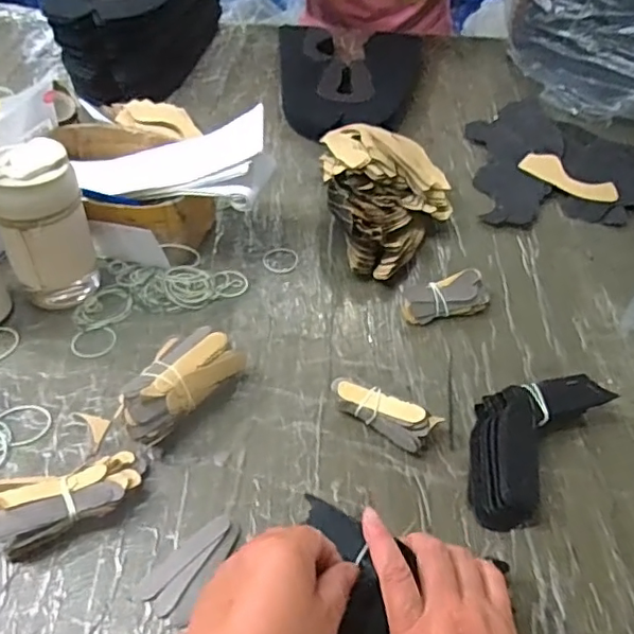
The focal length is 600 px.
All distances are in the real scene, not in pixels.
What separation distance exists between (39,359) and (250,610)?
14.65 inches

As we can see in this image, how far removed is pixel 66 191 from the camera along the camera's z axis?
541 millimetres

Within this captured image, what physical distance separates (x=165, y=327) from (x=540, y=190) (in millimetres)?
511

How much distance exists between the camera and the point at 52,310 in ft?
2.02

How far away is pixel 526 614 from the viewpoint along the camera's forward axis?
1.401 ft

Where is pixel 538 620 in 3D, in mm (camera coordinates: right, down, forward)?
(158, 217, 425)

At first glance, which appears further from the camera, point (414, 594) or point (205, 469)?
point (205, 469)

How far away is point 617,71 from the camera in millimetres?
897

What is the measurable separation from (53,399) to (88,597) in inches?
7.36

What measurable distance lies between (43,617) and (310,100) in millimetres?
745

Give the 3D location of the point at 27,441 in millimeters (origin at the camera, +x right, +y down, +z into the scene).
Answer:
(-247, 106, 507)

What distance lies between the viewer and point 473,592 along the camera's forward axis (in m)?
0.36

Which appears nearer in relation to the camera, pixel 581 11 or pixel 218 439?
pixel 218 439

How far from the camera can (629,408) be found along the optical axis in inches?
21.97

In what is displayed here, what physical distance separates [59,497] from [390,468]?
0.860ft

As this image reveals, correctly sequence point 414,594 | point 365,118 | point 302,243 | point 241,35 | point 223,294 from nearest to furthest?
point 414,594, point 223,294, point 302,243, point 365,118, point 241,35

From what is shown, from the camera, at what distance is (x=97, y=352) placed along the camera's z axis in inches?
22.85

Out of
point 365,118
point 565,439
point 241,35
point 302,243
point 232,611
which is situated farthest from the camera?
point 241,35

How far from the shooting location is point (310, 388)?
0.56 m

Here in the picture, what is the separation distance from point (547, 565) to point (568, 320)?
0.28 m

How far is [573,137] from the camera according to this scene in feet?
2.72

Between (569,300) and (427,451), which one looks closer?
(427,451)

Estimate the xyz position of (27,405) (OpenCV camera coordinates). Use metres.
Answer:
(-0.259, 0.079, 0.532)
